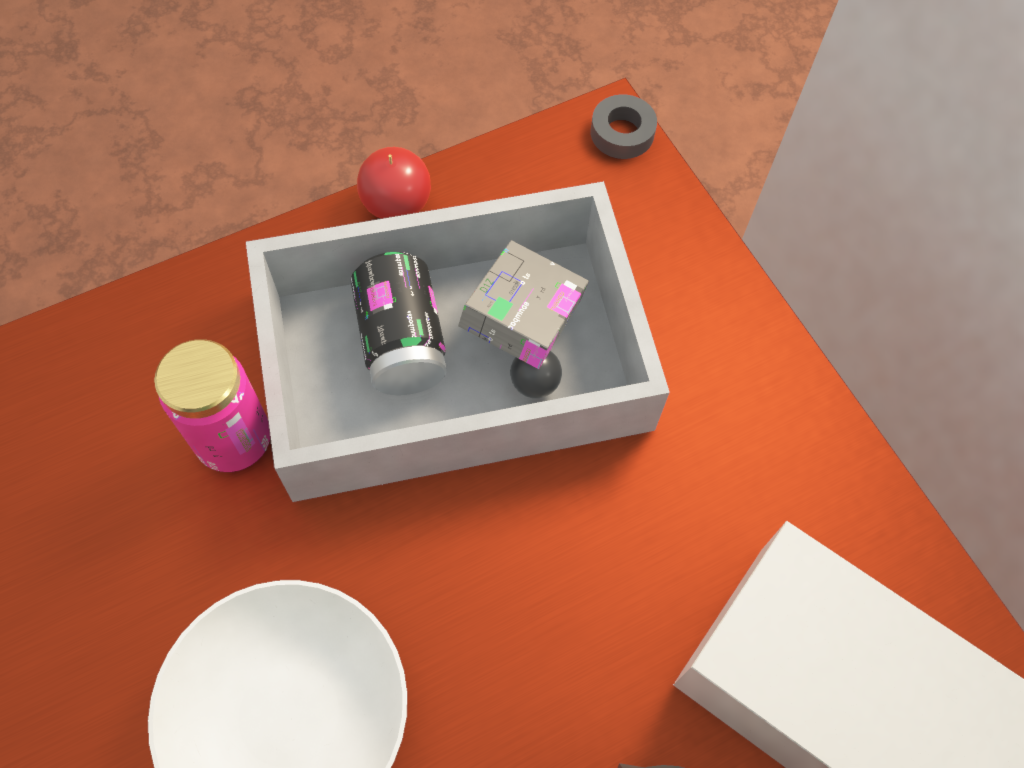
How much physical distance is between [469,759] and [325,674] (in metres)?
0.122

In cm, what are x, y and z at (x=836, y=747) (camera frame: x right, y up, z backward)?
(21.3, -23.9, -67.1)

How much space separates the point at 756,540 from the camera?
0.808m

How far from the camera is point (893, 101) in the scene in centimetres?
108.3

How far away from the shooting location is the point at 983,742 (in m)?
0.674

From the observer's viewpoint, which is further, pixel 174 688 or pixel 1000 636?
pixel 1000 636

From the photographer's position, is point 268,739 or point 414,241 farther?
point 414,241

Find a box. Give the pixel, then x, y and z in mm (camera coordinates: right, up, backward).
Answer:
[523, 304], at (9, 63, -812)

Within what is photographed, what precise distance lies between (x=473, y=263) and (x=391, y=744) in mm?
413

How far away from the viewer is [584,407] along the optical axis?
2.532 ft

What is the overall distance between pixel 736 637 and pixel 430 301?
13.88 inches

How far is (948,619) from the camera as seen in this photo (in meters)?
0.784

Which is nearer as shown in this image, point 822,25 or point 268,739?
point 268,739

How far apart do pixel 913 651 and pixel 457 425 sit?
1.167 ft

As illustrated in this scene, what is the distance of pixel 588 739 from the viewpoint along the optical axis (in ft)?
2.432

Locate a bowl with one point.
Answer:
(280, 685)

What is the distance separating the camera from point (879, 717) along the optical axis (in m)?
0.679

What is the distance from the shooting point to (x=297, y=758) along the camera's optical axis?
28.66 inches

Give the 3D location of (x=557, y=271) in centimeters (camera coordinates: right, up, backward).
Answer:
(3.7, 9.3, -84.2)
